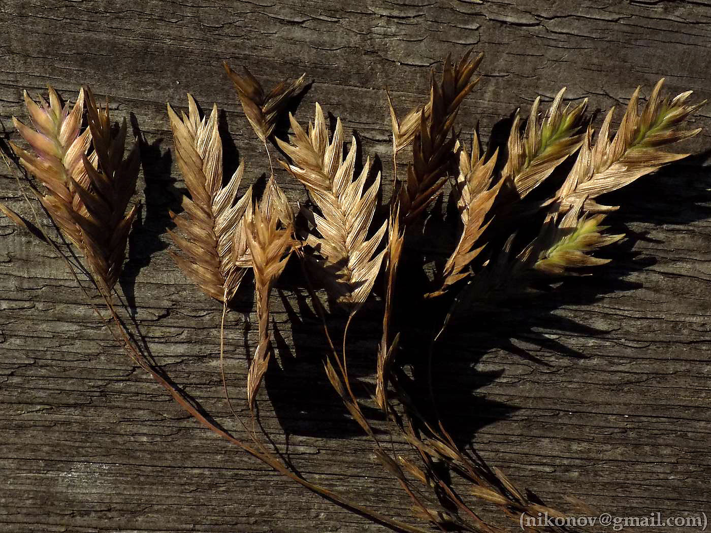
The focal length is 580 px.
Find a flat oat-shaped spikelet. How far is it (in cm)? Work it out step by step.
Location: (266, 269)
Edges: (251, 408), (272, 177)
Size in pixels = sqrt((272 - 251)^2 + (408 - 177)^2) = 232 px
Actual size: about 3.1 cm
Distance = focal length * actual size / size in pixels = 580 * 3.1 / 232 = 7.8 cm
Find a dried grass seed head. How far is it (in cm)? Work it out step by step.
Location: (337, 210)
Edges: (316, 105), (361, 303)
Size in pixels = sqrt((361 - 316)^2 + (303 - 105)^2) = 203 px
Actual size: about 2.9 cm
Distance = focal length * actual size / size in pixels = 580 * 2.9 / 203 = 8.3 cm
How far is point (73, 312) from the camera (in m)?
0.088
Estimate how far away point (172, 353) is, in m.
0.090
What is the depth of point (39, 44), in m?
0.083
